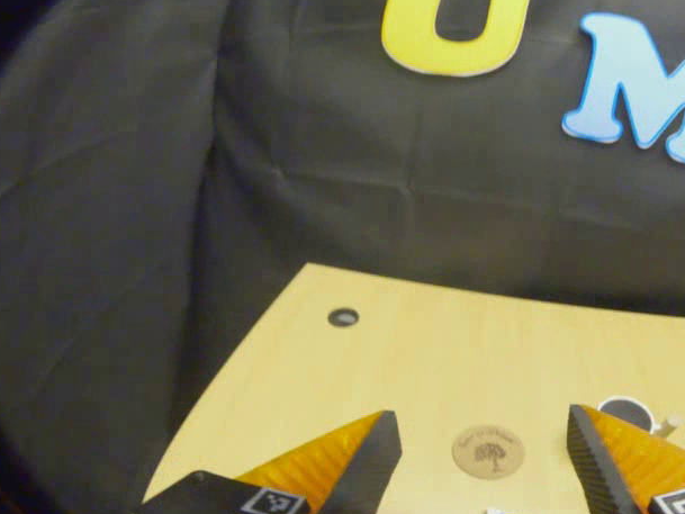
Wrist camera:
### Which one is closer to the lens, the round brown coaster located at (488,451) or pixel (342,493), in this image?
pixel (342,493)

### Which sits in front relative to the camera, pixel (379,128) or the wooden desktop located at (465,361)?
the wooden desktop located at (465,361)

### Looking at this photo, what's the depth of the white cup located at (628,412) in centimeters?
approximately 30 cm

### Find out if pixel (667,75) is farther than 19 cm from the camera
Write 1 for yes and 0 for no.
1

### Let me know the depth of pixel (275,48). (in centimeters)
approximately 72 cm

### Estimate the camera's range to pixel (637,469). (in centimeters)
approximately 6 cm

